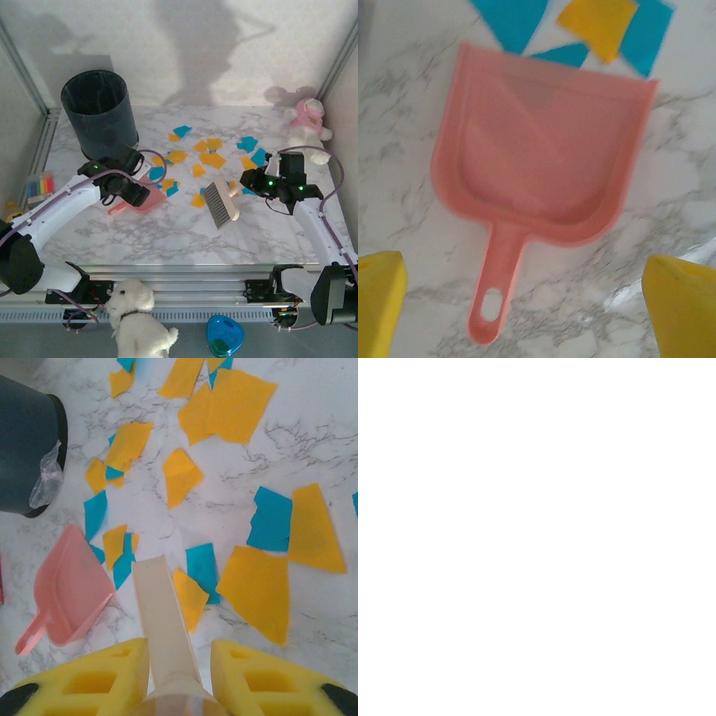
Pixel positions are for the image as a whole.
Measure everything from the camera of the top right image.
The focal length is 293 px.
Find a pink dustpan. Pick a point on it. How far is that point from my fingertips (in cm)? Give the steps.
Where the fingertips would meet: at (524, 268), depth ≈ 9.5 cm
Pink dustpan: at (541, 149), depth ≈ 22.5 cm
Forward = object depth - fingertip depth = 22.5 - 9.5 = 13.0 cm
Right of the fingertips ≈ 1.4 cm
Down from the fingertips ≈ -5.1 cm
Straight-line distance = sqrt(forward^2 + right^2 + down^2) = sqrt(13.0^2 + 1.4^2 + (-5.1)^2) = 14.0 cm
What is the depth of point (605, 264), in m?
0.223
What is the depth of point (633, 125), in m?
0.211
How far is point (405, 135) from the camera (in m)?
0.247
